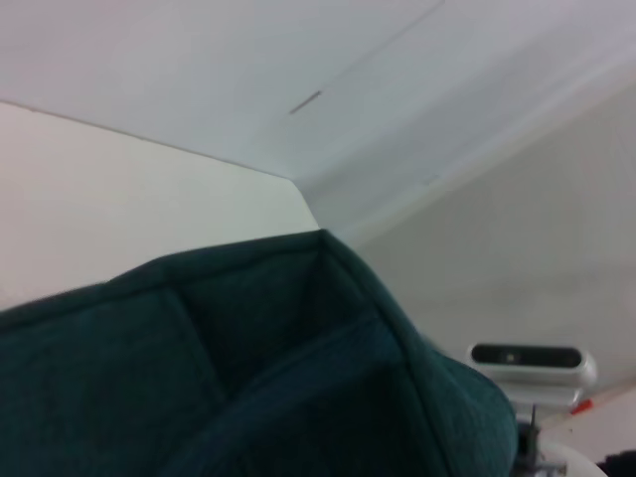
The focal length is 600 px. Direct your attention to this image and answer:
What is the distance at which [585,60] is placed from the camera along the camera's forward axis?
1.05 meters

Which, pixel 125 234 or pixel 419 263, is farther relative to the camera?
pixel 419 263

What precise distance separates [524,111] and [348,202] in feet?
1.26

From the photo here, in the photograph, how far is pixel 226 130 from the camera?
0.67 m

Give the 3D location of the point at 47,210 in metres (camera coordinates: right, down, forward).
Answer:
(-0.187, -0.022, 0.430)

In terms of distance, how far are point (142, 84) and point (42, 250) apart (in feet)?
0.58

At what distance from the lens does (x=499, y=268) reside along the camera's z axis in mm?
1593

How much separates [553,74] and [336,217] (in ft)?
1.61

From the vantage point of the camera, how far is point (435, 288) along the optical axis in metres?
1.65

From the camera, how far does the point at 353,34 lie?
23.48 inches

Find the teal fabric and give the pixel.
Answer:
(249, 369)

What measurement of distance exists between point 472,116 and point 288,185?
371mm

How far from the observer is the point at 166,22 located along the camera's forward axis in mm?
449

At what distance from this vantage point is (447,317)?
165.1 centimetres

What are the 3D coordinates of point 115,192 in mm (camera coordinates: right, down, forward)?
(-166, -42, 514)

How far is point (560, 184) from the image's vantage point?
152.0 centimetres

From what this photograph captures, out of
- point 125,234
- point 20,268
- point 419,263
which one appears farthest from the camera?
point 419,263
